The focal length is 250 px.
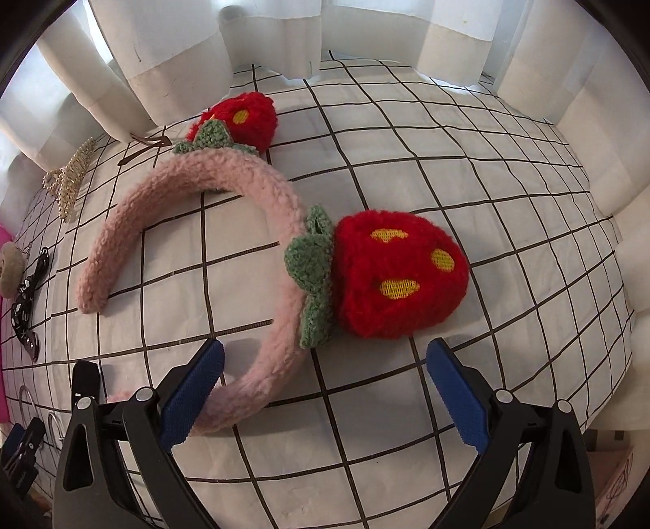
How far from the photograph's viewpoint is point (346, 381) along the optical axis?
10.7cm

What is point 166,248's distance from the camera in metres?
0.128

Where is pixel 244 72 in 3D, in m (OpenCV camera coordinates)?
(-0.089, -0.224, 0.194)

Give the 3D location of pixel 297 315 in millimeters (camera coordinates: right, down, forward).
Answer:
(-10, 13, 86)

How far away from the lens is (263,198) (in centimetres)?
10.7

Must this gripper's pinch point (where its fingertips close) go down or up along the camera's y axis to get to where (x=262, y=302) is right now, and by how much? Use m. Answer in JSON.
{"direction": "up", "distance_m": 0.025}

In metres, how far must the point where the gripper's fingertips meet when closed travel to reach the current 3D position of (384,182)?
0.100

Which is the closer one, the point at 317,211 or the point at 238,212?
the point at 317,211

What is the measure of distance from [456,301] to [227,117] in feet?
0.512

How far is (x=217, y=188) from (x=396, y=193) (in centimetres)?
10.5

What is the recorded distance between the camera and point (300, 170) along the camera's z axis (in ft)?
0.469

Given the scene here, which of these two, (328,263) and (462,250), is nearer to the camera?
(328,263)

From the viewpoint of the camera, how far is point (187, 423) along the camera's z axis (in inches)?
2.67

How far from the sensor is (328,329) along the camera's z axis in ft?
0.307

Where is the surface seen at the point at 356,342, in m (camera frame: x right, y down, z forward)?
(0.014, 0.030, 0.113)

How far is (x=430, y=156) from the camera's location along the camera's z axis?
5.88 inches

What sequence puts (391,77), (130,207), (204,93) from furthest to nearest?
(391,77)
(204,93)
(130,207)

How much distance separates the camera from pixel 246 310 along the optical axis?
117mm

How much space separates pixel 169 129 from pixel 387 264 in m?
0.224

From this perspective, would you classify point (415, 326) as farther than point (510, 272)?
No

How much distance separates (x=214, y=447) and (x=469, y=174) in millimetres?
228

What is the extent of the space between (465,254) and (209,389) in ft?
0.476

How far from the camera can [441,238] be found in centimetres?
9.9

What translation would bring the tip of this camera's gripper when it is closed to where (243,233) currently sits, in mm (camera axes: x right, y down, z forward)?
(-46, -61, 1)

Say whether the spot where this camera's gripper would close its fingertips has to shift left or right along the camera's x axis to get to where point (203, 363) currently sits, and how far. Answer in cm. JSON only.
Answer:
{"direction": "left", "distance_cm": 5.0}

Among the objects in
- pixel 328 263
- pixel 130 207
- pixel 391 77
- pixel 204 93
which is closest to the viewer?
pixel 328 263

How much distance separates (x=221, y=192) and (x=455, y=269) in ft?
0.446
